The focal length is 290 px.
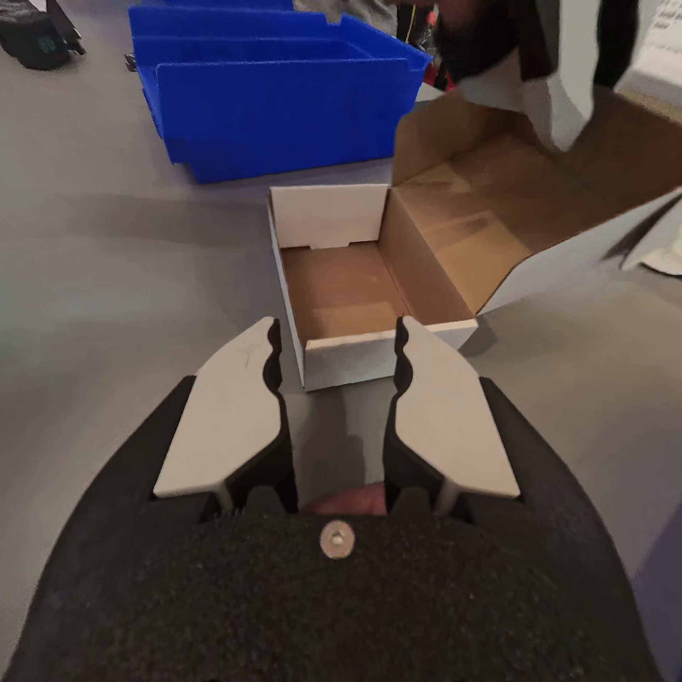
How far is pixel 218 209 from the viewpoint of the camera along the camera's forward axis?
0.30 metres

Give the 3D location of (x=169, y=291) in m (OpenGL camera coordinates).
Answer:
(-0.137, 0.039, -0.229)

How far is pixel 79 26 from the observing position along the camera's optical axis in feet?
2.11

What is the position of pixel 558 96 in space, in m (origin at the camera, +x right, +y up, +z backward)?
(0.096, 0.108, -0.126)

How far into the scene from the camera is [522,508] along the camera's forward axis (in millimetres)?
58

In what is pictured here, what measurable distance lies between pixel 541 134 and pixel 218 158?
11.48 inches

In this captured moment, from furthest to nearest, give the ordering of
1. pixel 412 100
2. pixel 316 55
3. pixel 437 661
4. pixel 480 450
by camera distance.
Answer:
pixel 316 55 > pixel 412 100 > pixel 480 450 > pixel 437 661

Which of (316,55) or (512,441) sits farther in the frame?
(316,55)

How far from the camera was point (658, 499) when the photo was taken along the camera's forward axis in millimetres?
173

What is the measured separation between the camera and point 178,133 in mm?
266

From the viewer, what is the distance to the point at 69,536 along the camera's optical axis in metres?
0.05

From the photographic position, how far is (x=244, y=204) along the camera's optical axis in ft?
1.00

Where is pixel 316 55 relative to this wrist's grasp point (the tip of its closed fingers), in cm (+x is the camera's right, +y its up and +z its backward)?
(-3.6, 41.6, -28.3)

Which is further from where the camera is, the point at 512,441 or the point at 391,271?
the point at 391,271

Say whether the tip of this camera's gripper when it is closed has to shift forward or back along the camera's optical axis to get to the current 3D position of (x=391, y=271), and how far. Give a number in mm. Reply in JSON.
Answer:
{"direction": "forward", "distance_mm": 111}

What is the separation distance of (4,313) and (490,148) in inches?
14.70

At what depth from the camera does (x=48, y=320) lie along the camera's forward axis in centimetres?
20.5

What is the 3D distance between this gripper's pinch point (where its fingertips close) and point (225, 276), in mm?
148

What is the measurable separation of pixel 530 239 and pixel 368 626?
8.09 inches

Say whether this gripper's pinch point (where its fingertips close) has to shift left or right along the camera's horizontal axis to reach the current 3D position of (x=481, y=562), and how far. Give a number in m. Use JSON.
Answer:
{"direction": "right", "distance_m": 0.023}

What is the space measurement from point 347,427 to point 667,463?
211mm

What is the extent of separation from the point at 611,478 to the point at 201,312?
0.983 ft

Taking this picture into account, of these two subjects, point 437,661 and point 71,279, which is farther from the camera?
point 71,279

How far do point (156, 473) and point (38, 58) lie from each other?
793 mm

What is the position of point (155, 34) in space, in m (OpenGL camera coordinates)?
(-0.223, 0.368, -0.343)

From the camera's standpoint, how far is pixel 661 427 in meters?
0.20

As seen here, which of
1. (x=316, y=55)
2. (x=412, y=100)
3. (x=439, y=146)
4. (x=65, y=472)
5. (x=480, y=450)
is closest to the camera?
(x=480, y=450)
